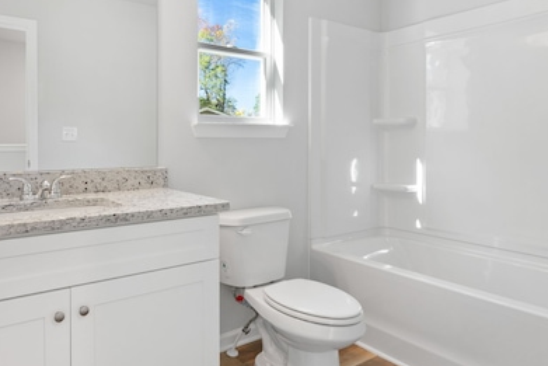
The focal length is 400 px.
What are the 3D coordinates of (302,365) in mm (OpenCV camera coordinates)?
(108, 798, 1906)

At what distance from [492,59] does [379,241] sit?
1.35m

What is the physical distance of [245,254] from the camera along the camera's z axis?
81.4 inches

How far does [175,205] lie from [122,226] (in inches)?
8.7

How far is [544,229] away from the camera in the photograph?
2386mm

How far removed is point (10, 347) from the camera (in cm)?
110

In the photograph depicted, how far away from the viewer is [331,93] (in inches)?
106

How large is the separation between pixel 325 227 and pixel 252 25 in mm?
1367

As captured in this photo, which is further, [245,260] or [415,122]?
[415,122]

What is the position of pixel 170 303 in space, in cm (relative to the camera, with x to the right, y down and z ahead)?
(-38, 43, 145)

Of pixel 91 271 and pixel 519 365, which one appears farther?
pixel 519 365

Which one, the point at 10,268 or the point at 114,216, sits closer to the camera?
the point at 10,268

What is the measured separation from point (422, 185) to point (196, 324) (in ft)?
6.28

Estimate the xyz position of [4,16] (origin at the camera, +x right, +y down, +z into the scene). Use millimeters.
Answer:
(-1107, -684, 1473)

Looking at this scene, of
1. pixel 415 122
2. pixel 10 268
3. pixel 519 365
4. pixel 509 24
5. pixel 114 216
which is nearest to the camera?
pixel 10 268

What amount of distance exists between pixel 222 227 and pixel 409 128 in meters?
1.60

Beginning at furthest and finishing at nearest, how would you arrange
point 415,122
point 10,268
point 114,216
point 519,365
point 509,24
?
point 415,122
point 509,24
point 519,365
point 114,216
point 10,268

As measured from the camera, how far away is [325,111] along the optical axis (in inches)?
105

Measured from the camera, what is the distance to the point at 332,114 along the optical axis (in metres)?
2.70

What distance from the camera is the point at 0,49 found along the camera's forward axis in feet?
4.83

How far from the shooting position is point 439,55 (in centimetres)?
271

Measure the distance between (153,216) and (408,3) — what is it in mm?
2420

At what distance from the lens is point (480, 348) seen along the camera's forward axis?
1989 mm
